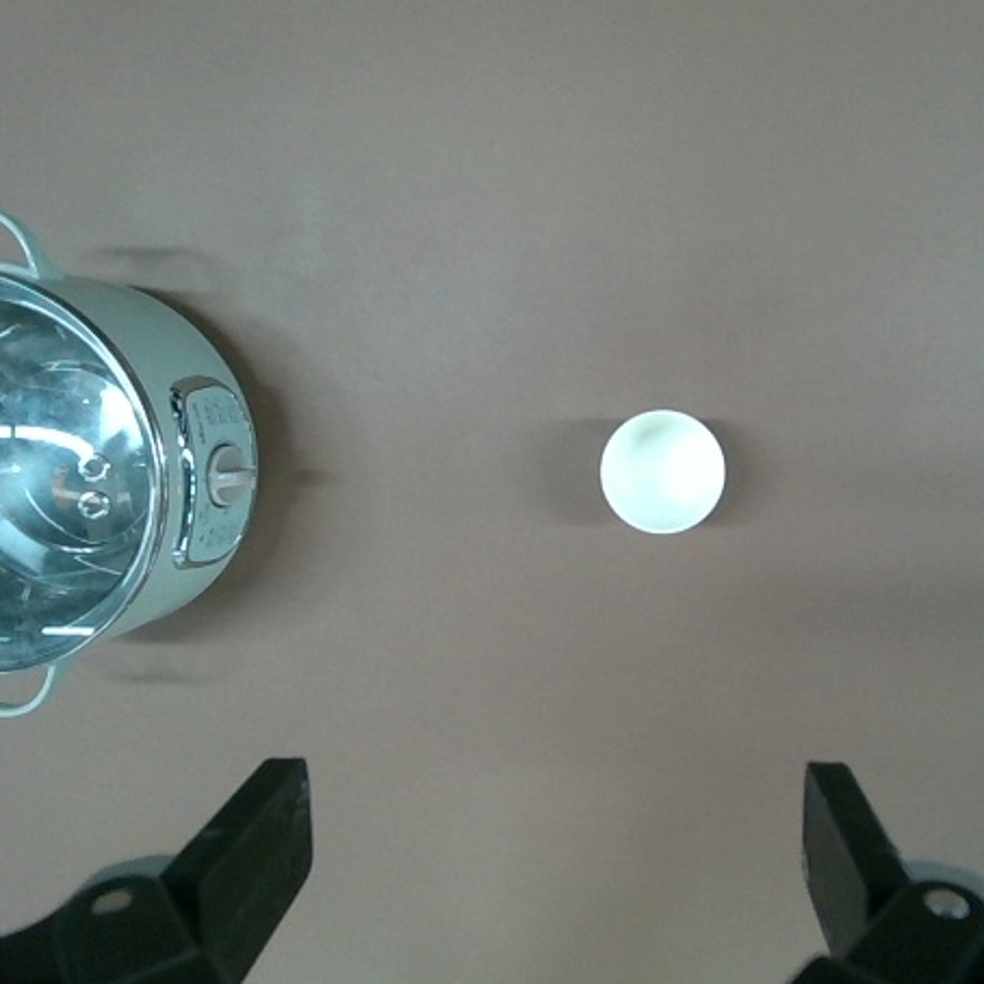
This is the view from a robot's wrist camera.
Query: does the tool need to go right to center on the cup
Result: Yes.
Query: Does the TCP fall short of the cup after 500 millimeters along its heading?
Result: No.
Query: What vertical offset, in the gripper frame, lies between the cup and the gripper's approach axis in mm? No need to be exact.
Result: up: 41
